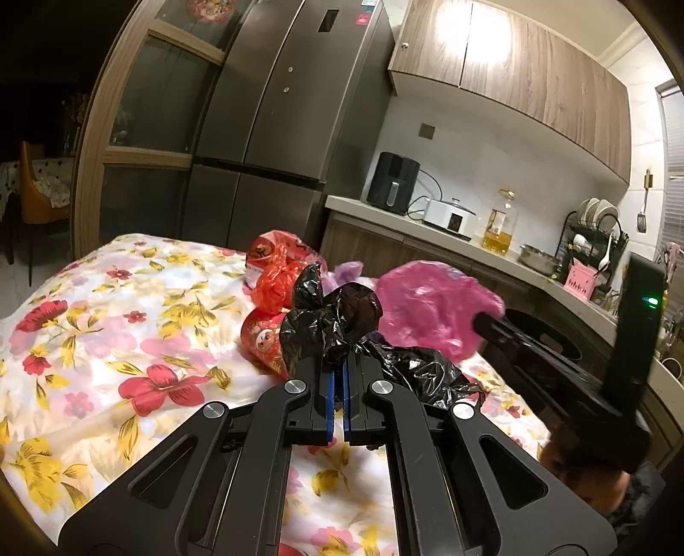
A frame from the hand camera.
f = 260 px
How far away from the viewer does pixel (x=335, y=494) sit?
14.1 cm
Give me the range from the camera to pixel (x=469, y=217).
111.3 cm
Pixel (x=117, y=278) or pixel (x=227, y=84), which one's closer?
pixel (x=117, y=278)
